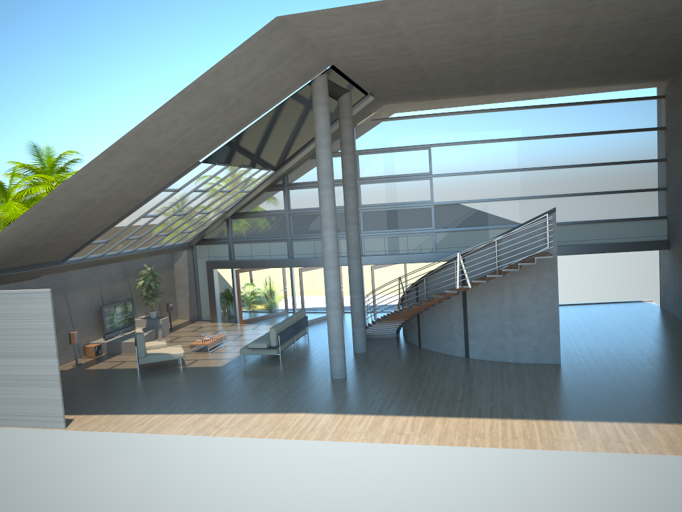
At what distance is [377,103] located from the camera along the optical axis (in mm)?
18286

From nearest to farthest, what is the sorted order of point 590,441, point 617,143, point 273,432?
1. point 590,441
2. point 273,432
3. point 617,143

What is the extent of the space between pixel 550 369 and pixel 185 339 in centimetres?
1134

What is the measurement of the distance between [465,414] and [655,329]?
8.52m

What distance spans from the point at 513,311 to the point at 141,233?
411 inches

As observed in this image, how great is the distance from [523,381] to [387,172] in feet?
29.3

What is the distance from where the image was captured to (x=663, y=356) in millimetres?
13841

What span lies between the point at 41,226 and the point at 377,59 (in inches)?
314

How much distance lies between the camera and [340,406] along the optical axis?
1183 cm

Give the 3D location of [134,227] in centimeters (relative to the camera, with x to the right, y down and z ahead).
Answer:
(-559, -77, 1602)

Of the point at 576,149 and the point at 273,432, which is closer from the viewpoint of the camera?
the point at 273,432

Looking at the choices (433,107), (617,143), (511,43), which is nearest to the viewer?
(511,43)

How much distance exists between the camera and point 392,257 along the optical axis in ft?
63.3

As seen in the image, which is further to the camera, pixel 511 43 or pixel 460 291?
pixel 460 291

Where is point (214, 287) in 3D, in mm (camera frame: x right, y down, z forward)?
(-4630, 1161, 21668)

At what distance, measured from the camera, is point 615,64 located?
15047 millimetres

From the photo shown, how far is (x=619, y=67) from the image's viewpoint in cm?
1550

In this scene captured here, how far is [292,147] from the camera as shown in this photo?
17.3 metres

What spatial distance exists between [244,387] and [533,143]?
11.7 metres

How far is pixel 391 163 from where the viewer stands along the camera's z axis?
63.3ft

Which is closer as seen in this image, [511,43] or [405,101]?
[511,43]

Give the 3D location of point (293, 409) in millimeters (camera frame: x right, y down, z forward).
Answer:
(-952, 3070, 11812)

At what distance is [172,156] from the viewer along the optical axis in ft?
42.0
